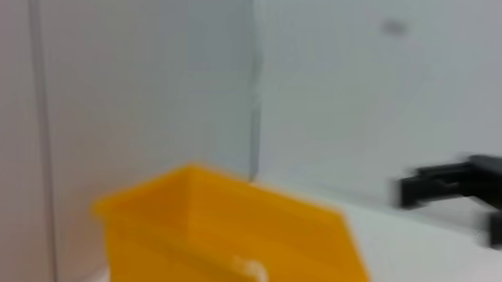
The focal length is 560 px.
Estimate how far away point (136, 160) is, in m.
0.646
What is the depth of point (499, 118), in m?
0.739
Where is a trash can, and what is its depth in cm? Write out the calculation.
Location: (287, 250)
Opposite edges: (106, 247), (356, 247)
Apparent span = 356 - 106 = 250 px
Real span: about 22.8 cm
Distance = focal length * real span / apparent span = 560 * 22.8 / 250 = 51.1 cm
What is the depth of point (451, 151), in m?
0.774
